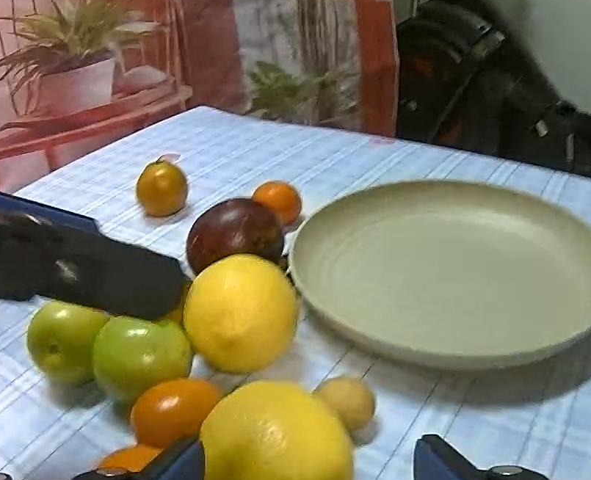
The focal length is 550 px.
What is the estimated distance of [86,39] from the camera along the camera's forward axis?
0.897 m

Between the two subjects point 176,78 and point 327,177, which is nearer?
point 327,177

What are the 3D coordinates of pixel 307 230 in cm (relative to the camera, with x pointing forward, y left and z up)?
(34.6, -0.7, 0.6)

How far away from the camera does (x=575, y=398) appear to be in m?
0.231

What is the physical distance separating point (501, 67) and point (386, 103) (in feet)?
0.954

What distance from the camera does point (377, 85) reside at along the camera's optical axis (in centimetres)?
123.9

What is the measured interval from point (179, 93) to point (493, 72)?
671mm

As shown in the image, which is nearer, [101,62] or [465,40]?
[101,62]

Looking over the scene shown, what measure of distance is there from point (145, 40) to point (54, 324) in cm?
83.6

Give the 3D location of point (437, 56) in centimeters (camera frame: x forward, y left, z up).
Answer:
(122.2, -33.0, 44.4)

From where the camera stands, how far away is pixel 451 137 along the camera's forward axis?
1296 millimetres

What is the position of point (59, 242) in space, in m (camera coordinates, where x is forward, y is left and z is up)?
(0.111, 0.051, 0.001)

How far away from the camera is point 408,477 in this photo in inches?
8.12

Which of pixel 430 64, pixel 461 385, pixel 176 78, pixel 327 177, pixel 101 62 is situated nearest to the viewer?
pixel 461 385

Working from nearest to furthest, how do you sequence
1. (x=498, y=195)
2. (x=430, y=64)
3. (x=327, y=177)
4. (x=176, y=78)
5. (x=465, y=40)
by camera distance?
(x=498, y=195), (x=327, y=177), (x=176, y=78), (x=465, y=40), (x=430, y=64)

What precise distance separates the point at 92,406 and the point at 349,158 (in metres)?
0.345

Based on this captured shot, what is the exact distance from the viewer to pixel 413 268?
33.1 centimetres

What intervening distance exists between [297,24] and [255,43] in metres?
0.104

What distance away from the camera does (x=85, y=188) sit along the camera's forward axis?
0.518 metres

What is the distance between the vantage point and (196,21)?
0.992 metres

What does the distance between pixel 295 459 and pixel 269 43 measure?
103.7cm

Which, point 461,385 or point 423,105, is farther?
point 423,105

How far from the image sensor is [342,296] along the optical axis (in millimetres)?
314
